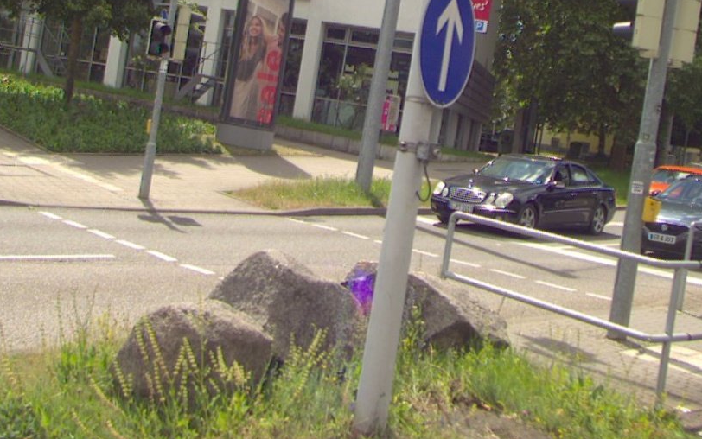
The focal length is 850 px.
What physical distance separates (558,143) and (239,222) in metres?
69.5

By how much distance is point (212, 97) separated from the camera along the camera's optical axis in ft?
97.4

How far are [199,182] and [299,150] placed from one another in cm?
635

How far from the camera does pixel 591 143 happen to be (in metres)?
77.1

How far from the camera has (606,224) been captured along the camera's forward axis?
17538mm

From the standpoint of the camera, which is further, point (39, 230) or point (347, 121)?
point (347, 121)

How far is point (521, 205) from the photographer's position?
14739 mm

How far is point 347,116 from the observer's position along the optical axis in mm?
28548

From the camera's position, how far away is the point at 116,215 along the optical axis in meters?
11.7

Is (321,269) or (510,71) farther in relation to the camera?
(510,71)

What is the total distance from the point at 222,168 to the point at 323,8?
39.7 ft

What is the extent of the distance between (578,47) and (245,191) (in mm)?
19298

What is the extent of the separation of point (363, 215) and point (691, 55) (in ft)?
27.9

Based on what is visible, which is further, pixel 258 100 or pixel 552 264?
pixel 258 100

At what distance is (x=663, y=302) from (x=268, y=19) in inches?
514

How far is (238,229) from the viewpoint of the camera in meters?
11.7

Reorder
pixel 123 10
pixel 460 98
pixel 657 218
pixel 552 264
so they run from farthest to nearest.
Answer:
pixel 123 10, pixel 552 264, pixel 657 218, pixel 460 98

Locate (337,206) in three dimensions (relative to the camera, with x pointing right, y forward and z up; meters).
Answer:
(-0.24, 15.24, 0.24)

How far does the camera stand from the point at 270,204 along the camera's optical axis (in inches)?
574

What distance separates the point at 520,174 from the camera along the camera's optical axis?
17.4 m

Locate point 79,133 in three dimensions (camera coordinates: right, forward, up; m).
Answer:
(-5.59, 17.27, 1.71)

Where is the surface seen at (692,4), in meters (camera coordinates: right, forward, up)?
(2.96, 7.37, 1.80)

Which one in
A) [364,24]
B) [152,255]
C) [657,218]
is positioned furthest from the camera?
[364,24]
